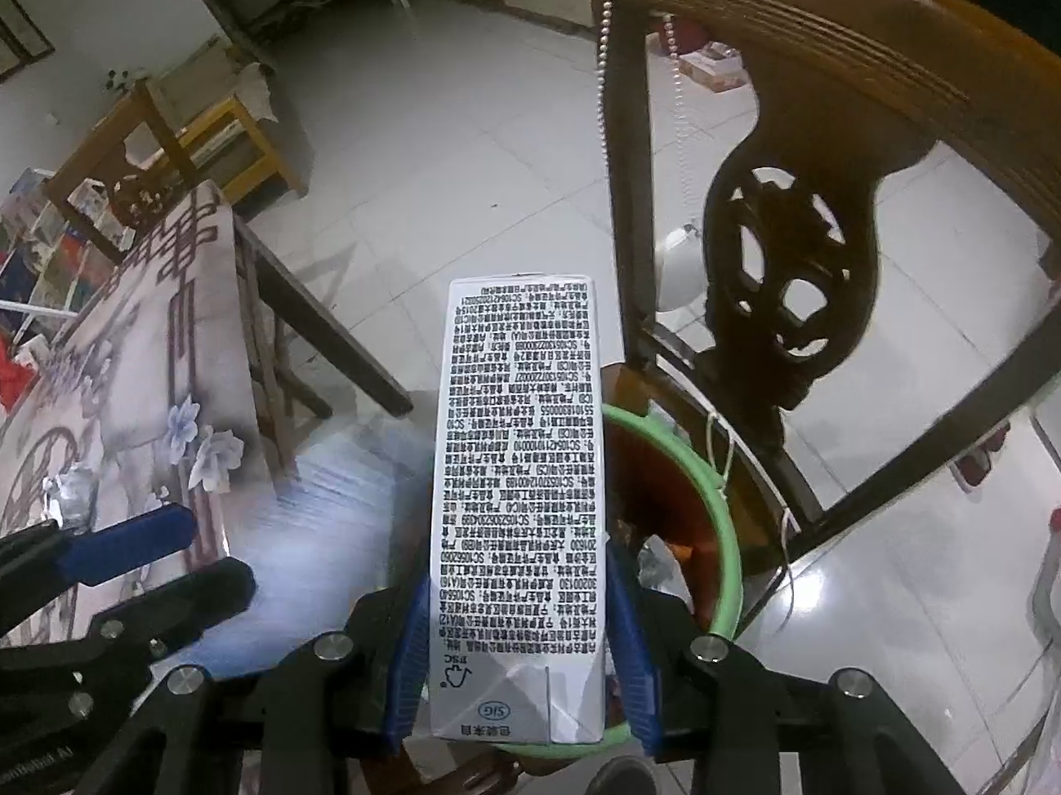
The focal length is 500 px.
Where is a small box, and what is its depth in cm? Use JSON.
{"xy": [516, 671], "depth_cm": 9.5}
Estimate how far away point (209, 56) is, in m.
2.091
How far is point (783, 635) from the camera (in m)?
0.791
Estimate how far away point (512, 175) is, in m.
1.507
